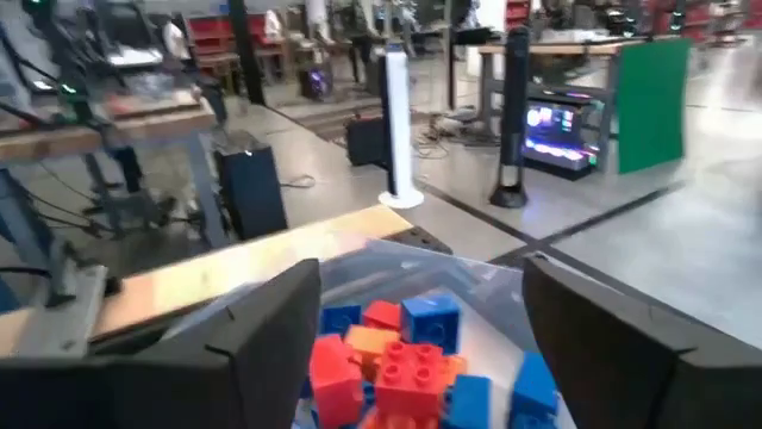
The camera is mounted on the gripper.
Moving straight along its axis, the tool tip reaches the level of the small red block @ (382,316) after 120 mm.
The horizontal and vertical correction to target the small red block @ (382,316) is 8 mm to the left and 98 mm down.
In the end effector frame, the vertical misalignment between the approach axis and the blue block @ (430,311) is 75 mm down.
For the fingertips to be even with the blue block @ (430,311), the arm must advance 93 mm.
The off-center distance of the blue block @ (430,311) from the gripper centerline is 19 mm to the right.
